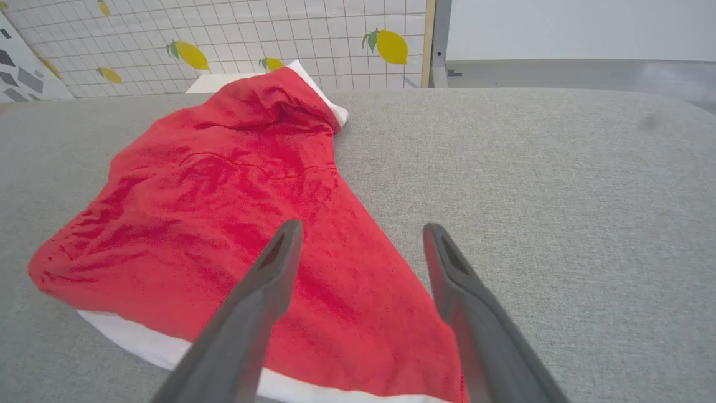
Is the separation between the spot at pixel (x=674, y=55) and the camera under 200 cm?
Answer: yes
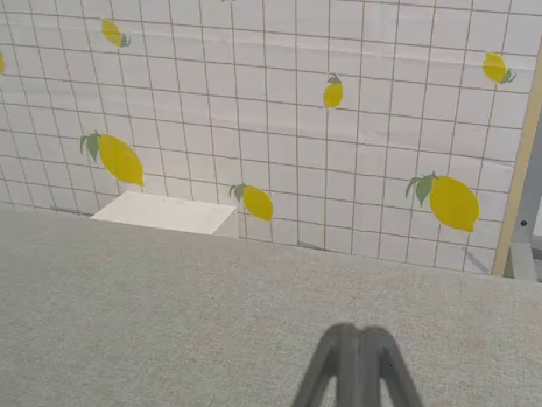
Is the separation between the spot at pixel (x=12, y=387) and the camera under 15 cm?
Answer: no
